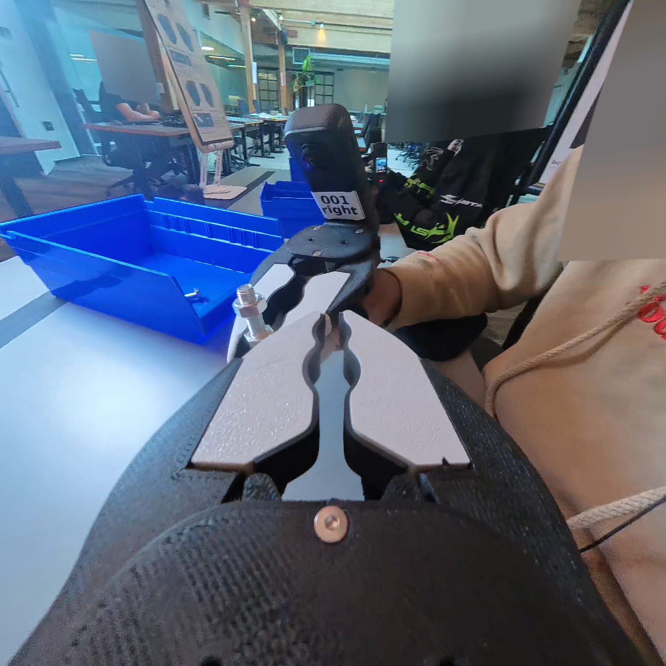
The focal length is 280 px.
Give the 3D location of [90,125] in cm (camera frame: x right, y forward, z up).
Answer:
(-213.5, 246.2, 183.0)

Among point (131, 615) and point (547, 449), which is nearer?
point (131, 615)

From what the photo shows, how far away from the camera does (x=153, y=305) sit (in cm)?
32.1

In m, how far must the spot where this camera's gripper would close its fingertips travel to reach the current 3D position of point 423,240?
0.860

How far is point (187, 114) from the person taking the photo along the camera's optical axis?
826mm

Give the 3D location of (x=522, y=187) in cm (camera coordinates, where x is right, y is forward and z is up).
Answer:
(59.7, 88.2, 45.8)

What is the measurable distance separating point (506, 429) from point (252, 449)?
10.58 inches

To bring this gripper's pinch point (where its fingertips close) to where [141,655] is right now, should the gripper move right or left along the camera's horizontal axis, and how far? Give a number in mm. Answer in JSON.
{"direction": "left", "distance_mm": 25}

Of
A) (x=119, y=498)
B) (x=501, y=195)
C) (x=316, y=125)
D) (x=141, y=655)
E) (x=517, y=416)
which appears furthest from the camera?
(x=501, y=195)

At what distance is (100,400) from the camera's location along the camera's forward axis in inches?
10.91

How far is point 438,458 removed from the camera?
2.56 inches

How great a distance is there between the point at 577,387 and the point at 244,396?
254 millimetres

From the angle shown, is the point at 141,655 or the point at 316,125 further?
the point at 316,125

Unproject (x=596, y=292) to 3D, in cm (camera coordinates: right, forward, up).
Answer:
(21.5, 22.8, 3.3)

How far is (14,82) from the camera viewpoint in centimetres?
360.6

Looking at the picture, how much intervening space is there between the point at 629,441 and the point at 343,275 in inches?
8.39

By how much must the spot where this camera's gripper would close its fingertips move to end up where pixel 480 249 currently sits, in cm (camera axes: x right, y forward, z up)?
(18.5, 20.6, 9.6)

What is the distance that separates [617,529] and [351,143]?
0.904 feet

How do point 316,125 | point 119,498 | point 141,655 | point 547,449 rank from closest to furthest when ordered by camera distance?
point 141,655 → point 119,498 → point 316,125 → point 547,449

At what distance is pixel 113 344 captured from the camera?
34.0 centimetres

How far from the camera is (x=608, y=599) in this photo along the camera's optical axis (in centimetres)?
17.6

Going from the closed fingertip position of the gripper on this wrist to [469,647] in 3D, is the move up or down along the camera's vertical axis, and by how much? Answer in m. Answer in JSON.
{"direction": "down", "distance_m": 0.051}

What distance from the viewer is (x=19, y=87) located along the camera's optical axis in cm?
367.8

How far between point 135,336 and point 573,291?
0.473 meters

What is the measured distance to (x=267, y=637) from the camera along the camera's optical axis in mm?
38

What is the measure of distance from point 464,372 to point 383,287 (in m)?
0.155
